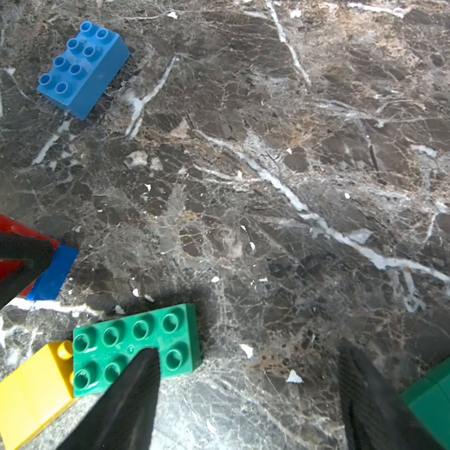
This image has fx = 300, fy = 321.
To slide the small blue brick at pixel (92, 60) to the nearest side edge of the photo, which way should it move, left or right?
left
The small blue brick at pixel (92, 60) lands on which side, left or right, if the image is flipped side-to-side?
right
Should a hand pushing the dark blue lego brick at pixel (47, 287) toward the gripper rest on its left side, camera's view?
yes
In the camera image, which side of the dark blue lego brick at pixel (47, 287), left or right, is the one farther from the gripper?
left
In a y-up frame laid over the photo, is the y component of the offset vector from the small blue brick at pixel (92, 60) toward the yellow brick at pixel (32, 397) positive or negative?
negative
